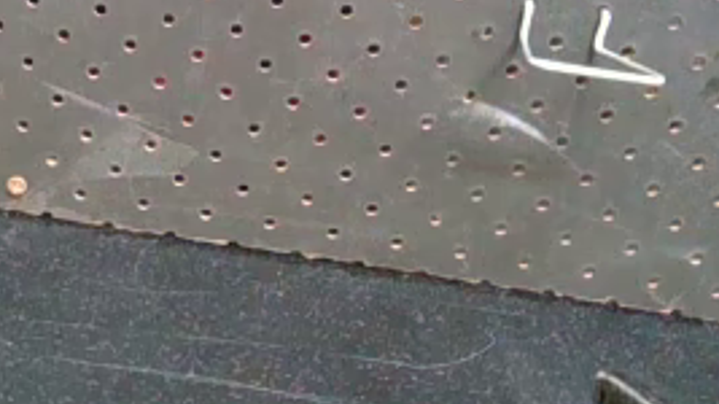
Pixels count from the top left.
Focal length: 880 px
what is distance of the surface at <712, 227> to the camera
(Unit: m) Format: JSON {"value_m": 0.385}
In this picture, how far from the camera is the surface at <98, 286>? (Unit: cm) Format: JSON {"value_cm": 32.4}
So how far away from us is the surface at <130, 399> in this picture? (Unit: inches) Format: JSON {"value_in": 11.3}
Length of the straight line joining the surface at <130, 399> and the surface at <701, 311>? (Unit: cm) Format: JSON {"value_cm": 23.9}
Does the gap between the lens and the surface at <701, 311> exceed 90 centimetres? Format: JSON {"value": false}
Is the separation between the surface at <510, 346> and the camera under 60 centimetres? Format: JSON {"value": true}
